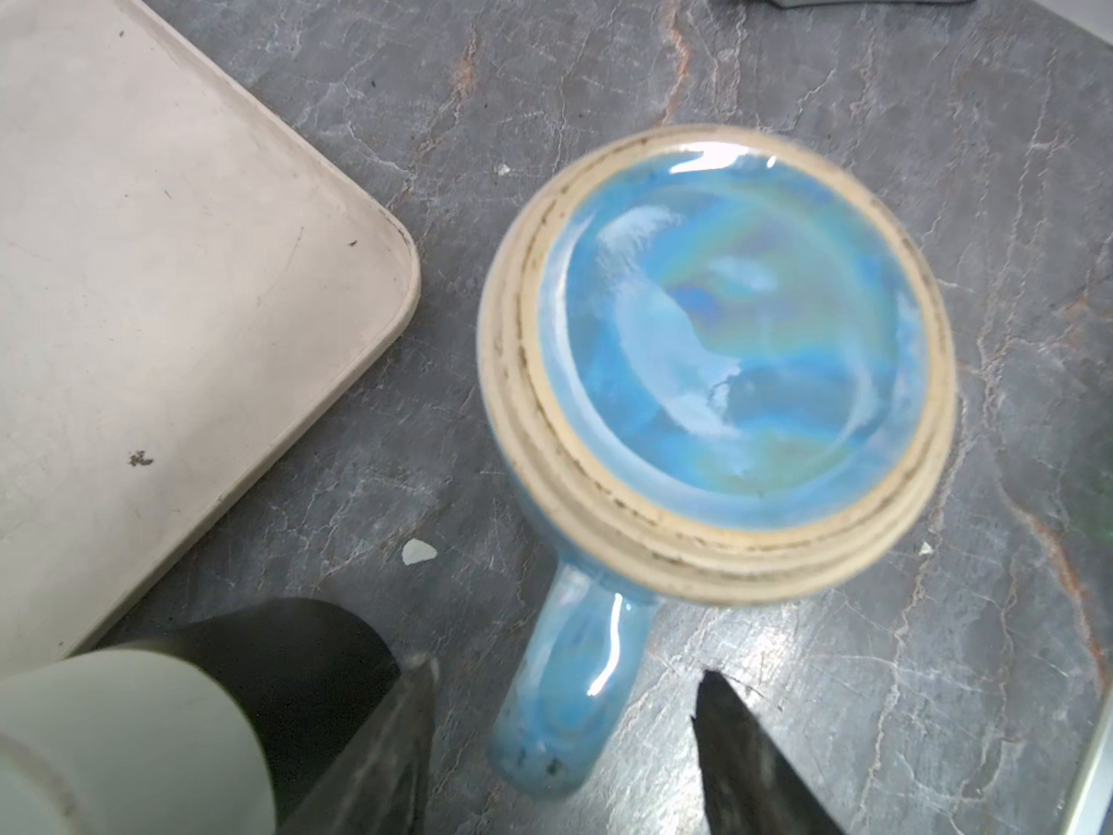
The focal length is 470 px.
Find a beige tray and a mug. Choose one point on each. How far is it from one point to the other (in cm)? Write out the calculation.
Beige tray: at (141, 281), depth ≈ 19.5 cm
Mug: at (660, 391), depth ≈ 7.6 cm
Offset across the image ≈ 19.7 cm
Depth offset = 19.5 − 7.6 = 11.9 cm
Total distance = √(offset across the image² + depth offset²) = √(19.7² + 11.9²) = 23.0 cm
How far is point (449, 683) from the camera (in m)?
0.164
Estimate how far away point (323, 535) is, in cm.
17.5
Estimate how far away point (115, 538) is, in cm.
16.9
